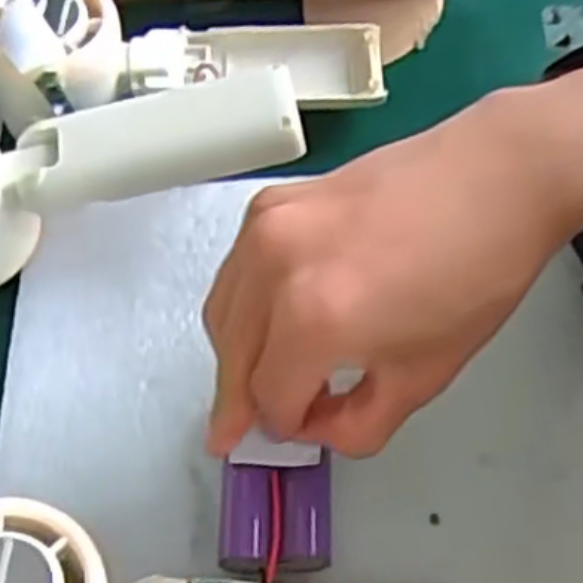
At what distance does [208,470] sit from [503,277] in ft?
0.409

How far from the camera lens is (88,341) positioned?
1.173ft

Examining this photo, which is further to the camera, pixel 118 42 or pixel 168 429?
pixel 118 42

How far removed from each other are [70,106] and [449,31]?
7.28 inches

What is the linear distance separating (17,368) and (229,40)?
0.561 ft

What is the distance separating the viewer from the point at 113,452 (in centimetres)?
33.8

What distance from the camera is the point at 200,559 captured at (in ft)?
1.055

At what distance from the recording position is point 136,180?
1.145ft

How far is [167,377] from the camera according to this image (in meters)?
0.354

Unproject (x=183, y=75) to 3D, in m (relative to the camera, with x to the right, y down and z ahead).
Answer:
(-0.047, -0.094, 0.421)

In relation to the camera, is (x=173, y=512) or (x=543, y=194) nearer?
(x=543, y=194)

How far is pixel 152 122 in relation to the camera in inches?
14.06

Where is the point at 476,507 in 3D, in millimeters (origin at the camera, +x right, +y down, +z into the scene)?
(62, 72, 325)

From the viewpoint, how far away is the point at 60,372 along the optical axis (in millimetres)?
352

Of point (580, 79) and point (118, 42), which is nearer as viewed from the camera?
point (580, 79)

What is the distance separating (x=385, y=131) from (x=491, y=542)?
196 mm

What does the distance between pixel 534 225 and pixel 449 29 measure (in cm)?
21.5

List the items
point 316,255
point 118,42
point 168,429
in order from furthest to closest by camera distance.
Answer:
point 118,42
point 168,429
point 316,255

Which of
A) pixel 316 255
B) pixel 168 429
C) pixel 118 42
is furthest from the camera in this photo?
pixel 118 42

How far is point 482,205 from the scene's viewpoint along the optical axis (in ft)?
0.872

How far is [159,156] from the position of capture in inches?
13.76

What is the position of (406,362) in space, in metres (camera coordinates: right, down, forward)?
(0.033, 0.020, 0.275)

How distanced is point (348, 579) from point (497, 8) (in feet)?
0.928
